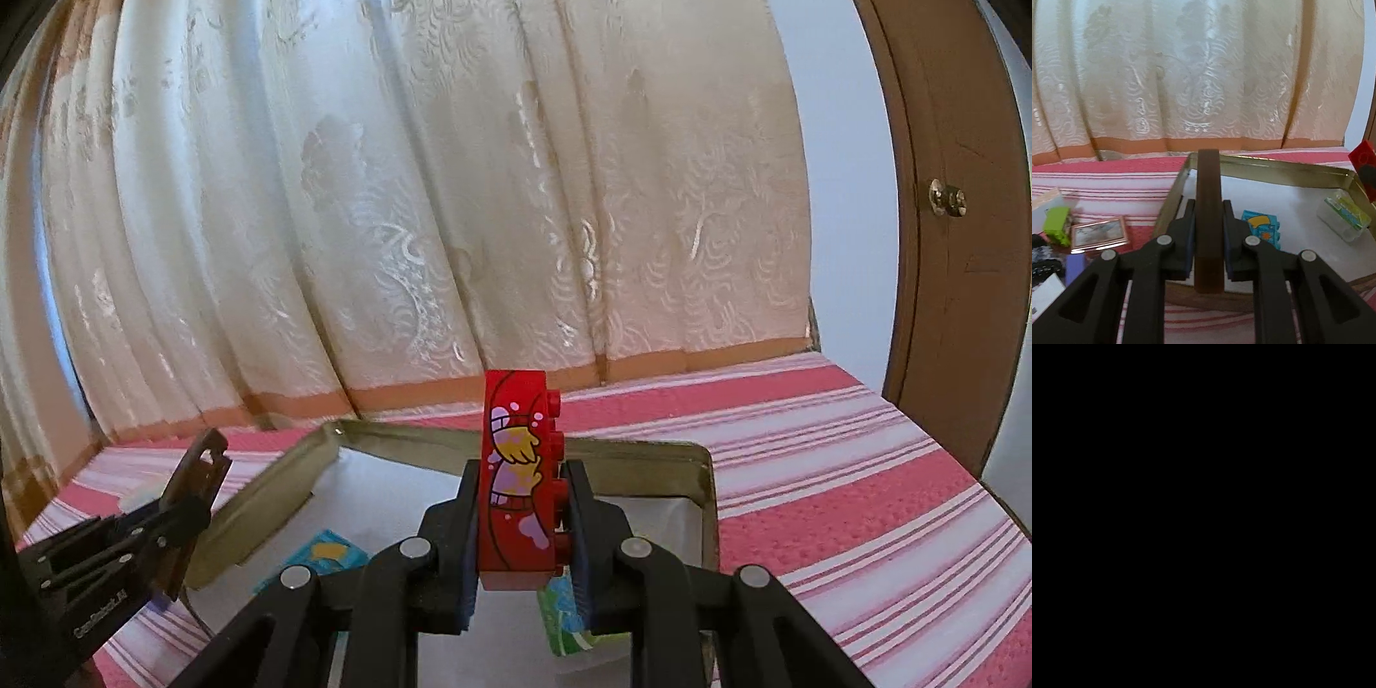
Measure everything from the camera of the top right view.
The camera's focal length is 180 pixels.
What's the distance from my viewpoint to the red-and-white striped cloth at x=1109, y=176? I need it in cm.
29.0 cm
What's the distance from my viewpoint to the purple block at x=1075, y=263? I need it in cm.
10.8 cm
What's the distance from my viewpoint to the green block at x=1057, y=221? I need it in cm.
15.0 cm
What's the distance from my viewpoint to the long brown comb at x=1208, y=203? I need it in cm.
10.8 cm
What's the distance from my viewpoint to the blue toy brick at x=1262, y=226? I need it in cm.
17.1 cm
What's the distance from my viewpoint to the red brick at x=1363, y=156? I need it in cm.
14.7 cm
